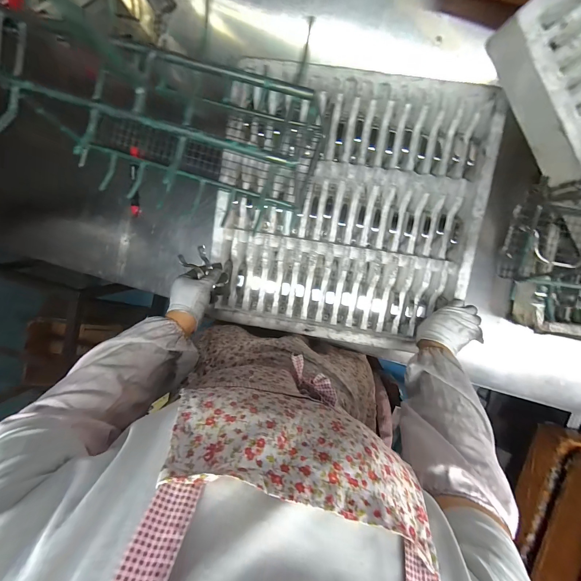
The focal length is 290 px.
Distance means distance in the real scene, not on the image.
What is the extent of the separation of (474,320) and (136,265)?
768mm

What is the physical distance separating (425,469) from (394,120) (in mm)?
610

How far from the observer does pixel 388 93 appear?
564mm

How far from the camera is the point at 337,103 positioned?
58.0 cm

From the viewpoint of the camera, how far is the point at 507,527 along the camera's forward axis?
11.38 inches

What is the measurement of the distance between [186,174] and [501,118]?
58.6 cm

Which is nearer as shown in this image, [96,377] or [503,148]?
[96,377]

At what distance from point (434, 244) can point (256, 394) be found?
0.536 m

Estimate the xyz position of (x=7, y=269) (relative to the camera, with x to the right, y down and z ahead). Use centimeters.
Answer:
(-85.9, -6.5, 87.1)

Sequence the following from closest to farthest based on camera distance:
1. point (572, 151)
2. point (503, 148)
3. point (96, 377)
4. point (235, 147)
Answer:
1. point (235, 147)
2. point (96, 377)
3. point (572, 151)
4. point (503, 148)

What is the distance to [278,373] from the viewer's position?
0.389 m

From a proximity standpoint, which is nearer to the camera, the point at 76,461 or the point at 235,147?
the point at 76,461

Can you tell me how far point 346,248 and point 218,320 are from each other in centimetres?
32.5

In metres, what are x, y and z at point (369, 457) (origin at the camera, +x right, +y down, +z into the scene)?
(0.062, 0.131, 0.225)

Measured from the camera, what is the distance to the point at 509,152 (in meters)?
0.643

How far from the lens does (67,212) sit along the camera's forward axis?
0.714m

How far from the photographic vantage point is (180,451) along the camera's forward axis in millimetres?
195

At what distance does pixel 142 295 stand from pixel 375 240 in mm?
861

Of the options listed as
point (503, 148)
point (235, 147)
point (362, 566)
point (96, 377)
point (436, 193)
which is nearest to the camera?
point (362, 566)

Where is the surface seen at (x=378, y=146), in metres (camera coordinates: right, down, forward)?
(0.183, -0.301, 0.598)

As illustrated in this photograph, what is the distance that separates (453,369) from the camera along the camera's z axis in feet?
1.537

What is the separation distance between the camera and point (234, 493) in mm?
183
